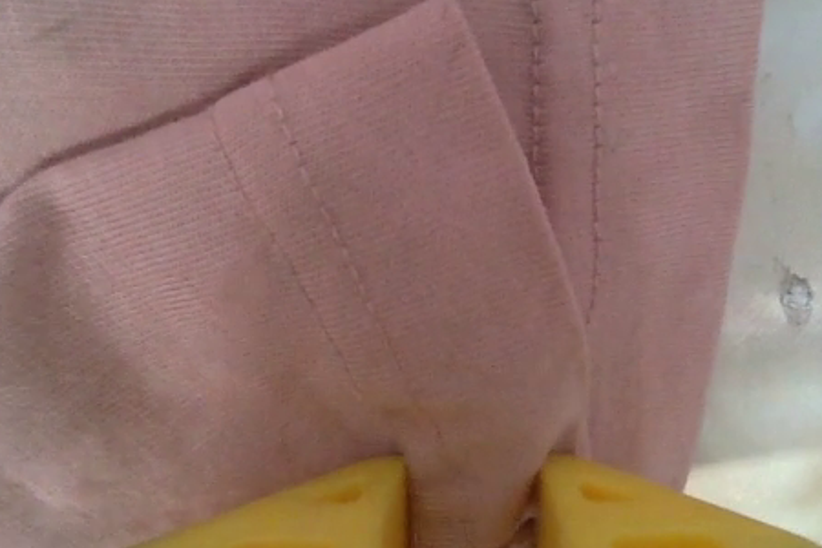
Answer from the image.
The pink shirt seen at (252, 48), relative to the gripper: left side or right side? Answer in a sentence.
To grasp the pink shirt seen at (252, 48), the jaws have to slide left.
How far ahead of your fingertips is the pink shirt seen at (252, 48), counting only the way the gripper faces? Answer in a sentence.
Ignoring sideways offset, the pink shirt seen at (252, 48) is ahead of the fingertips along the tool axis by 7 mm.
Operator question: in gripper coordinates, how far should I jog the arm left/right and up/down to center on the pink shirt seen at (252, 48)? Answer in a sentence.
In the gripper frame, pointing the fingers straight at the pink shirt seen at (252, 48) calls for a shift of 23 mm left and 56 mm up.
